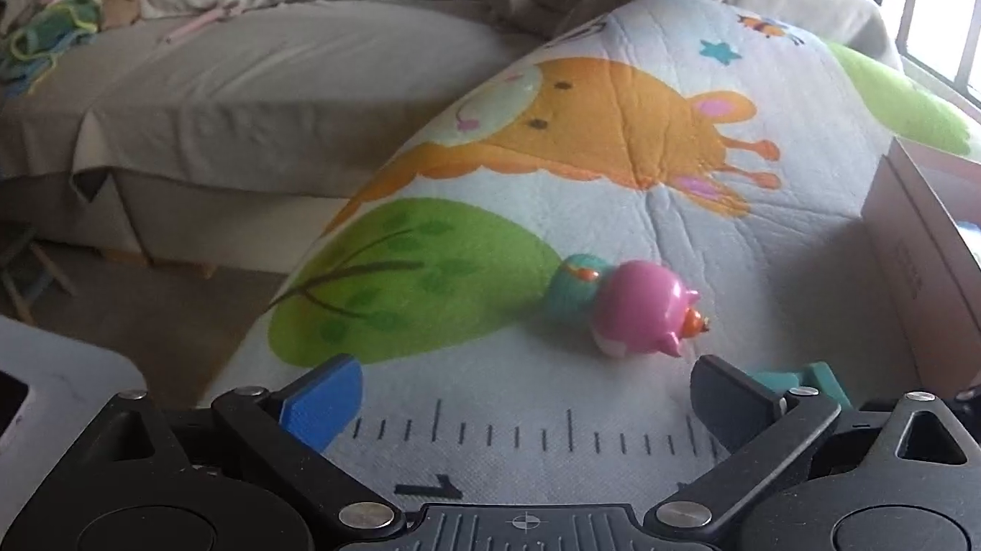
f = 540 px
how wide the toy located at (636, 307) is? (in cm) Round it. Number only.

4

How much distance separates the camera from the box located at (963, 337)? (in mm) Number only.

186

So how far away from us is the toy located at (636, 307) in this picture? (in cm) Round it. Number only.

22

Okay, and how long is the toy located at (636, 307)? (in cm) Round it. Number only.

7

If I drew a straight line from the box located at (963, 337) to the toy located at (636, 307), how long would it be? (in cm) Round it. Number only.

16

